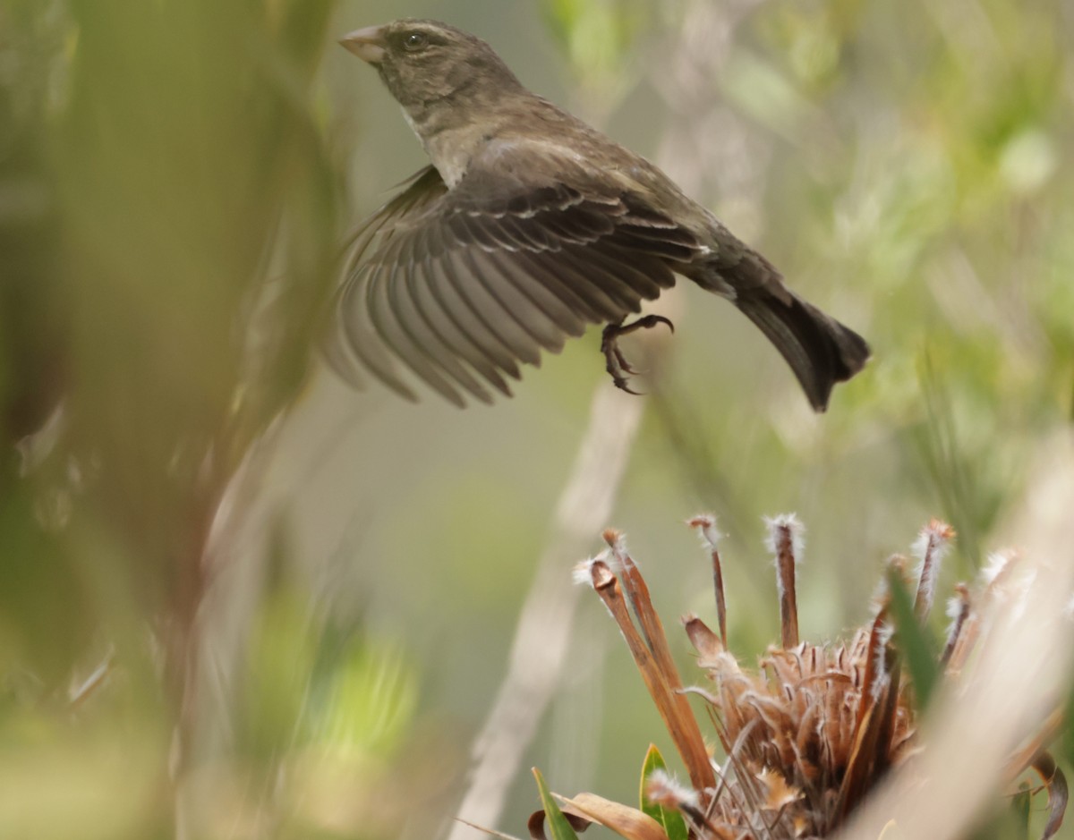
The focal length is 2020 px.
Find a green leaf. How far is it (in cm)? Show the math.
Location: (913, 640)
Edge pixels: (891, 568), (927, 705)
Span in the image = sqrt((927 - 891)**2 + (705 - 568)**2) = 142 px
True span ~ 3.2 cm
Depth = focal length * true span / span in the image = 2020 * 3.2 / 142 = 45.5 cm
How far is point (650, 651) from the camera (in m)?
0.563
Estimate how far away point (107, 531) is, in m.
0.428
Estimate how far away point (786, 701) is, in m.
0.573
